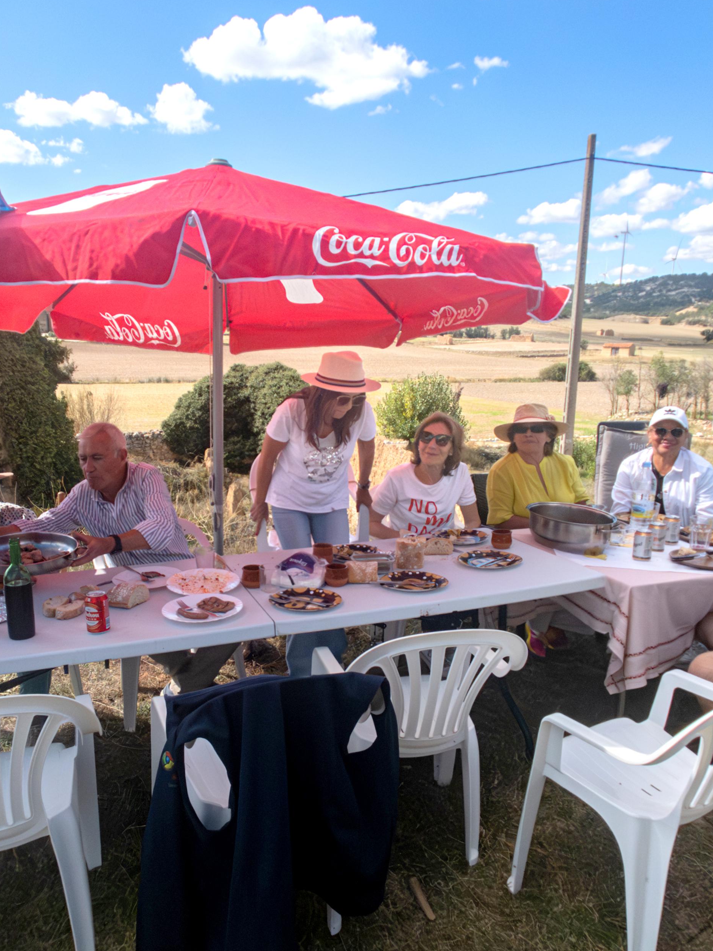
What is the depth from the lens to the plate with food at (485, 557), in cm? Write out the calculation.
Edge pixels: (456, 559), (522, 559)
Actual size parallel to the image plane ≈ 32.5 cm
Size in pixels = 522 − 456 = 66 px
Focal length ≈ 710 px
Depth = focal length × actual size / size in pixels = 710 × 32.5 / 66 = 349.6 cm
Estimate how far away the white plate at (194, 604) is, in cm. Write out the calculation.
Edge pixels: (161, 611), (243, 607)
Actual size parallel to the image plane ≈ 32.1 cm
Size in pixels = √((243 − 161)² + (611 − 607)²) = 82 px
Depth = focal length × actual size / size in pixels = 710 × 32.1 / 82 = 277.9 cm
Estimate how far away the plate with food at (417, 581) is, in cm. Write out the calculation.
Edge pixels: (378, 581), (448, 581)
Actual size parallel to the image plane ≈ 31.3 cm
Size in pixels = 448 − 378 = 70 px
Depth = focal length × actual size / size in pixels = 710 × 31.3 / 70 = 317.5 cm
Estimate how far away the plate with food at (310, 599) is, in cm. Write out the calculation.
Edge pixels: (268, 599), (342, 599)
Actual size parallel to the image plane ≈ 30.1 cm
Size in pixels = 342 − 268 = 74 px
Depth = focal length × actual size / size in pixels = 710 × 30.1 / 74 = 288.8 cm
